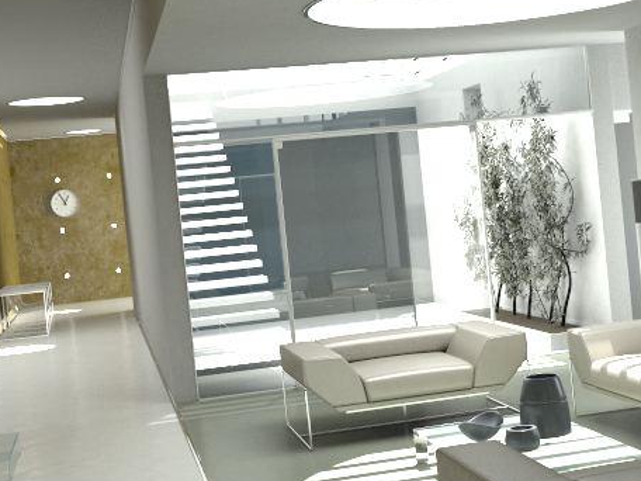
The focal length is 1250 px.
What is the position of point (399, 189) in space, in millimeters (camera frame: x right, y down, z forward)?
(682, -440, 10641)

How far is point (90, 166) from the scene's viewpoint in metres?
25.1

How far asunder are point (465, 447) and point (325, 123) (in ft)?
20.4

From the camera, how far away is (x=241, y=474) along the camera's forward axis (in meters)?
7.33

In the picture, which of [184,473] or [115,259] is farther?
[115,259]

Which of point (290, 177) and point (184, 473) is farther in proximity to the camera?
point (290, 177)

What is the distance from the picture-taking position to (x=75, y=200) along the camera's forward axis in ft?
81.9

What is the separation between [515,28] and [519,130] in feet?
11.9

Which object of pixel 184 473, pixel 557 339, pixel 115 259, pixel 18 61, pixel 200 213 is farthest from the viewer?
pixel 115 259

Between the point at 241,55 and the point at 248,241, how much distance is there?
1.70 metres

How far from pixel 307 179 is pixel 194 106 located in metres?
1.11

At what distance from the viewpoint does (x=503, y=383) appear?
8.00 meters

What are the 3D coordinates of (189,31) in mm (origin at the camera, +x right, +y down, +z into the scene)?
(-839, -1339, 8018)

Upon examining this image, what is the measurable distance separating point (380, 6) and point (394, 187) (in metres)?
2.35

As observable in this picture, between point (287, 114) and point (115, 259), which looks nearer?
point (287, 114)

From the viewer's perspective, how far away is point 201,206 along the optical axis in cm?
1040

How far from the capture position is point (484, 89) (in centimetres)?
1081

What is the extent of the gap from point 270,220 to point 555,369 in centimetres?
266

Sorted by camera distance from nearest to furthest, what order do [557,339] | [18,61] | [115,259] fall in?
[557,339]
[18,61]
[115,259]

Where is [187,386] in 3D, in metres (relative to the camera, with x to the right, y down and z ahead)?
(-1.09, 1.20, 10.40)

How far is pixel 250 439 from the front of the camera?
27.6 ft

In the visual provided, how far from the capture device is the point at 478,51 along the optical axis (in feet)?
35.2

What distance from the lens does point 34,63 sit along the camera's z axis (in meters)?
13.6
